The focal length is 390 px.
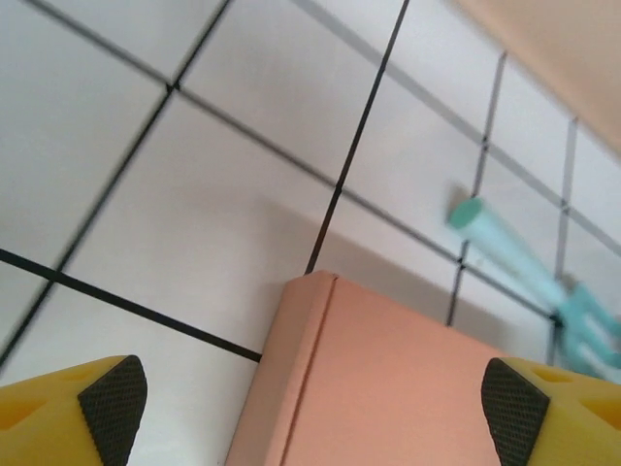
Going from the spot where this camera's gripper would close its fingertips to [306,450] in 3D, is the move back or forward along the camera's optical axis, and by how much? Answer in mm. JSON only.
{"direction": "forward", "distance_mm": 43}

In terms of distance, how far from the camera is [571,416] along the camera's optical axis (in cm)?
6.4

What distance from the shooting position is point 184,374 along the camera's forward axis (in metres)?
0.16

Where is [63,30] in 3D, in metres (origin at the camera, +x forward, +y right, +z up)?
(0.167, -0.108, 0.090)

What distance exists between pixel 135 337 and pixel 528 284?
0.796 feet

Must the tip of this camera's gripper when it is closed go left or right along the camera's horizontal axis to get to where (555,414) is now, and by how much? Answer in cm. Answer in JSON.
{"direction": "right", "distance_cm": 4.2}

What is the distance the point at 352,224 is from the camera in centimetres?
21.6

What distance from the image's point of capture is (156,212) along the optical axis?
0.557ft

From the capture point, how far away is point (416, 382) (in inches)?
6.45

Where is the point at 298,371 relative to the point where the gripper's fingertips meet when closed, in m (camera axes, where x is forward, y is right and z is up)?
(0.049, -0.005, -0.016)

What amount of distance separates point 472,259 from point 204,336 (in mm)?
179

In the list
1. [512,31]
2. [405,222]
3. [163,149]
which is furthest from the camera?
[512,31]

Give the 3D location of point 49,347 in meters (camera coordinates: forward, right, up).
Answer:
(0.142, -0.097, -0.042)

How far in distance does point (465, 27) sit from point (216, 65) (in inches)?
8.60

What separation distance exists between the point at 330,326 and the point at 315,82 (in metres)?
0.15

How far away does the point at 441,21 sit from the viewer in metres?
0.29

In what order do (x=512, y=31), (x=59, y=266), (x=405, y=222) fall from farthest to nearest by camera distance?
(x=512, y=31) > (x=405, y=222) > (x=59, y=266)

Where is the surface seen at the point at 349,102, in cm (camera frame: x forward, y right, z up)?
(23.4, 2.5, 8.1)

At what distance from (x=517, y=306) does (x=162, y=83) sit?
0.26m

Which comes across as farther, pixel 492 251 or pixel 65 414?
pixel 492 251

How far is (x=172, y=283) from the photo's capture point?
6.56 inches

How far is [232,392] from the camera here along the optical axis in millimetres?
169

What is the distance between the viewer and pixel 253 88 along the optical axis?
0.20m

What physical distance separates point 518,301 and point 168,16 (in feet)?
0.92

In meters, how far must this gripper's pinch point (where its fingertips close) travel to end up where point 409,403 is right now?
0.09
